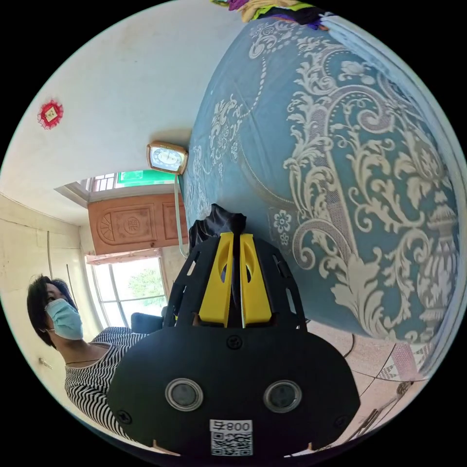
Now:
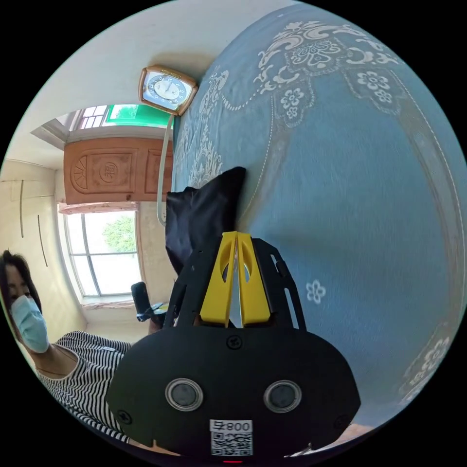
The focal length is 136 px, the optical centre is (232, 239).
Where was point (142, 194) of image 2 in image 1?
[163, 240]
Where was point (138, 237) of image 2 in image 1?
[164, 279]
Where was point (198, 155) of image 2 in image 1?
[199, 201]
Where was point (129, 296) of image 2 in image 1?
hidden
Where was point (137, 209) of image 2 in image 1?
[161, 255]
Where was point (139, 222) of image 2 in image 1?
[163, 266]
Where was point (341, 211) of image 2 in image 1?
[234, 202]
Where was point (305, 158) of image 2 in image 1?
[226, 191]
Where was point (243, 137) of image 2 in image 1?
[213, 188]
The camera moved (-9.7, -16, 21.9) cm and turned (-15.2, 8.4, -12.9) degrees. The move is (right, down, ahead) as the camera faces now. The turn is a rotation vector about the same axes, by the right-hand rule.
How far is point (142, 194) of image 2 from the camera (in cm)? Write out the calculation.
Match in image 1: (163, 240)
Lens distortion: too large to triangulate
Depth ≈ 149.3 cm
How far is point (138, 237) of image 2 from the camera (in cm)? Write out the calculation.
Match in image 1: (164, 279)
Lens distortion: too large to triangulate
Depth ≈ 225.0 cm
